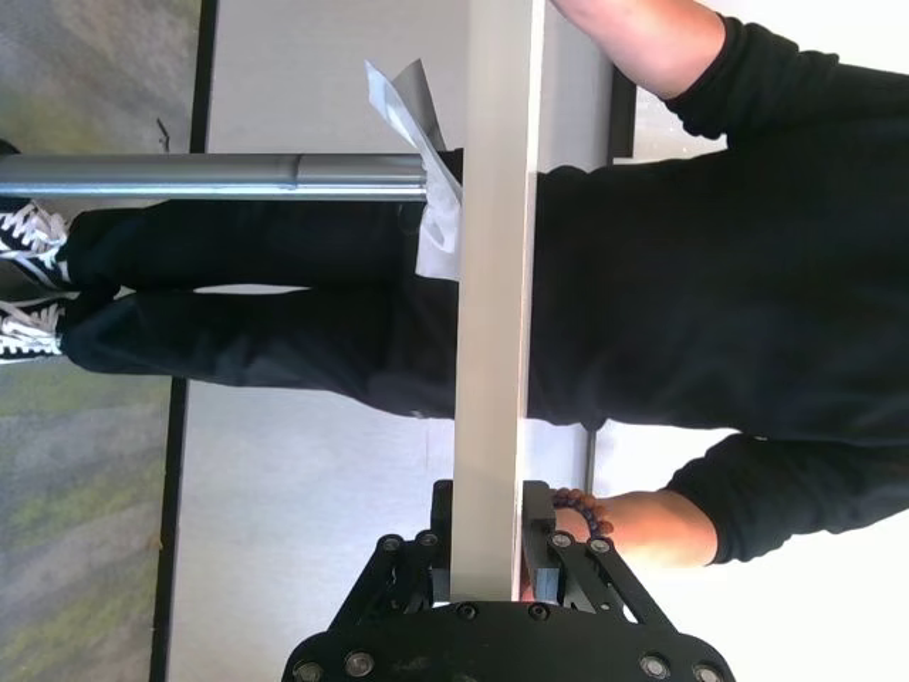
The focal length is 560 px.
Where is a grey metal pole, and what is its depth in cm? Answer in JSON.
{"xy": [165, 176], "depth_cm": 35.4}
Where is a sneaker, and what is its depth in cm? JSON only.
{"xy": [30, 337], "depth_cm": 84.8}
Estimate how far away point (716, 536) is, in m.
0.58
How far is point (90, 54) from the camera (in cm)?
102.6
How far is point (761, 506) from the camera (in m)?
0.59
